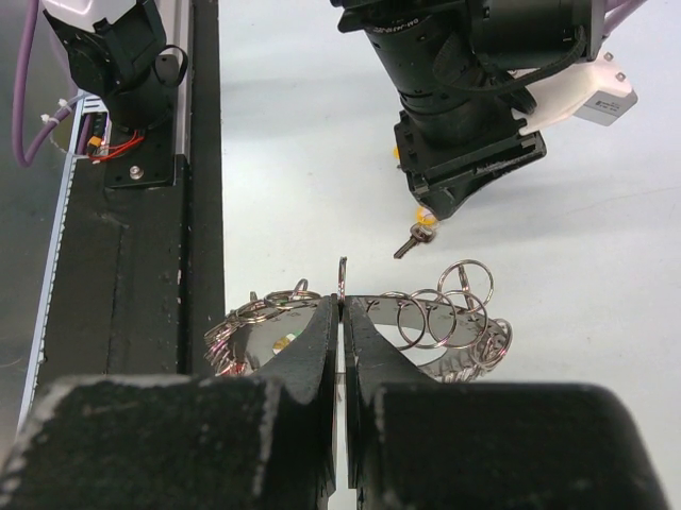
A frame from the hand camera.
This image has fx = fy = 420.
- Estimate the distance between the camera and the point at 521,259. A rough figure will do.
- 42 cm
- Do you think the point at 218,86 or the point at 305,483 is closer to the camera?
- the point at 305,483
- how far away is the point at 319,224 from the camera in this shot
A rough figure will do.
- 44 cm
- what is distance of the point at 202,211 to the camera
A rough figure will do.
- 45 cm
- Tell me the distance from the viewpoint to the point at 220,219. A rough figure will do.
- 45 cm
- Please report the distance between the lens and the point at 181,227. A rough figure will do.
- 43 cm
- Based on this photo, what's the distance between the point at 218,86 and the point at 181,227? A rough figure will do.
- 21 cm
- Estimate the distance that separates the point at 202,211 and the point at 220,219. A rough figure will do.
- 2 cm
